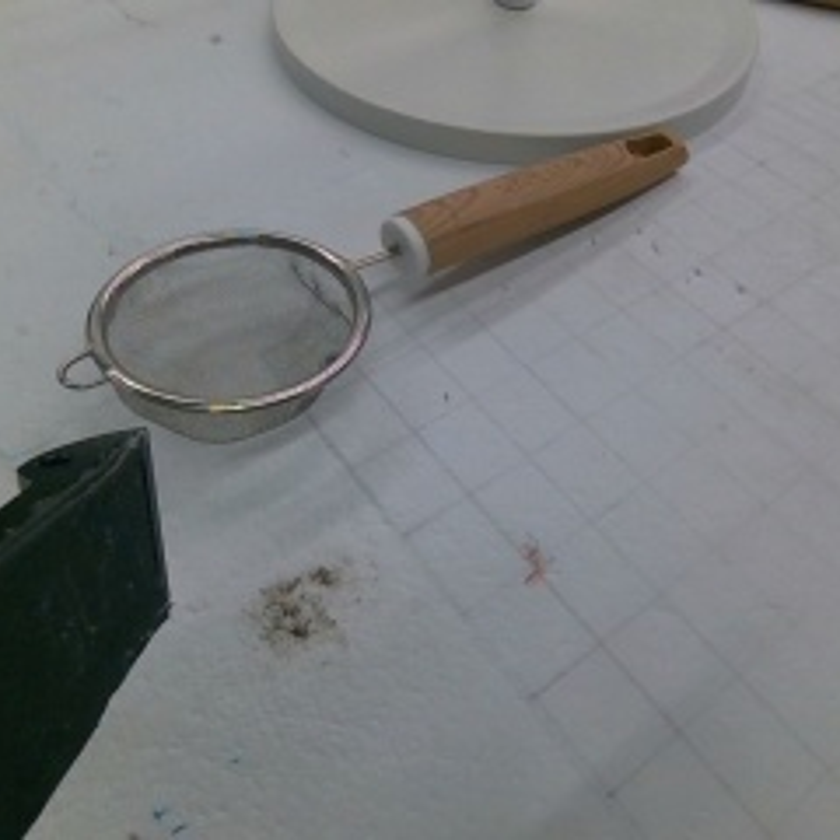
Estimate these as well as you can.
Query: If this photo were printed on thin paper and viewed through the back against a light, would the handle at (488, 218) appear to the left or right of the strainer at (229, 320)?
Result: left
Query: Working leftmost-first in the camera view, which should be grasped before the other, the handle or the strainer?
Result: the strainer
